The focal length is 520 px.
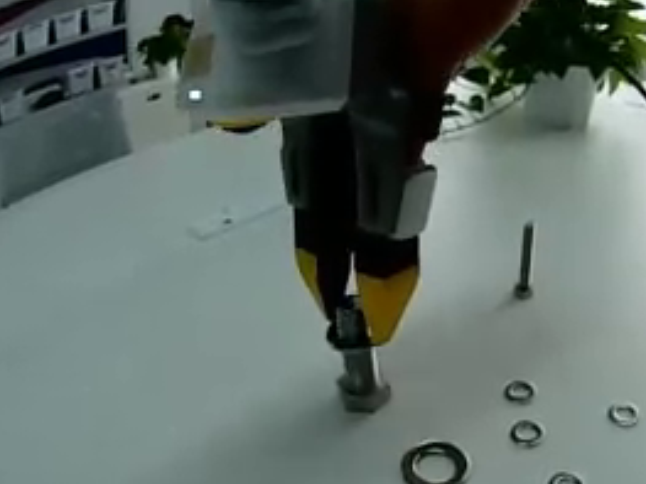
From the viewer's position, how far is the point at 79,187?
904mm

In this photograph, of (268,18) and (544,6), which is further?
(544,6)

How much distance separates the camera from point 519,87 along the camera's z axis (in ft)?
3.092

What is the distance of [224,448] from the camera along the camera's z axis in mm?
278

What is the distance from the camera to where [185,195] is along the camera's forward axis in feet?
2.364

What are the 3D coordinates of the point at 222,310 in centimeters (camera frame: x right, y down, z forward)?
(-8.3, 5.2, 41.7)

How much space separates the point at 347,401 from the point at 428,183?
13.8 cm

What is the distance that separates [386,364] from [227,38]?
0.228 m

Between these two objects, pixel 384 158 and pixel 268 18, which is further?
pixel 384 158

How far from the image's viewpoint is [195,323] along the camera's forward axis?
0.406 meters

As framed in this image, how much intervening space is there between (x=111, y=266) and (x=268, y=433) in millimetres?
338

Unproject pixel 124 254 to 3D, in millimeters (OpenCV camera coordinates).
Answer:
(-229, 4, 563)

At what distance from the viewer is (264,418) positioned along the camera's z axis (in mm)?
295

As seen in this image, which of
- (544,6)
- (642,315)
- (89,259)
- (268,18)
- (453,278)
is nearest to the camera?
(268,18)

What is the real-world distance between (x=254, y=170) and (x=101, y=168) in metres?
0.428

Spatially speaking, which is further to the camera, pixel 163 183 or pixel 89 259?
pixel 163 183

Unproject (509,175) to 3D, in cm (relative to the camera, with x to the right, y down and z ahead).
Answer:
(24.1, -9.2, 65.4)

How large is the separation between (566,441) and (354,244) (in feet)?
0.500

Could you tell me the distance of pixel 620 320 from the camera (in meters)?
0.330

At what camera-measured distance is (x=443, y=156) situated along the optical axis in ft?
2.498

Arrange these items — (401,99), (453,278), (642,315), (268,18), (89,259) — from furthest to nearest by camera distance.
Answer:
(89,259) → (453,278) → (642,315) → (401,99) → (268,18)

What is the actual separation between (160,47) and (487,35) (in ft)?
9.327

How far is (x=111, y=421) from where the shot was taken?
313 millimetres
